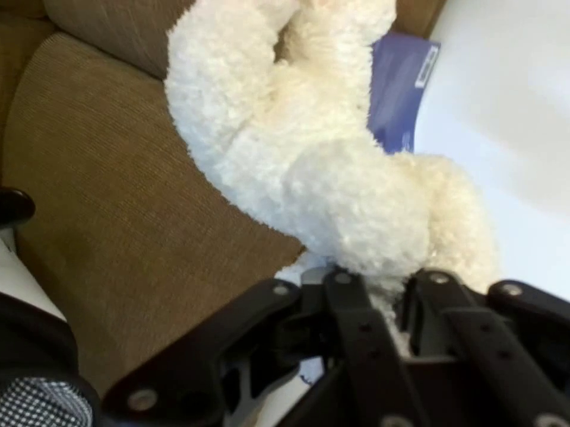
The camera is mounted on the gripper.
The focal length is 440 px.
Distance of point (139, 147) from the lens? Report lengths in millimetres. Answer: 504 mm
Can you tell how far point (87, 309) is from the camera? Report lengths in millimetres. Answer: 546 mm
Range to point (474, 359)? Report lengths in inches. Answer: 3.4 in
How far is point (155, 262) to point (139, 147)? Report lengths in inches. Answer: 5.3 in
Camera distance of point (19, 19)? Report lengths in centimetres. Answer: 59.0 cm
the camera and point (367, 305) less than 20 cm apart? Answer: yes
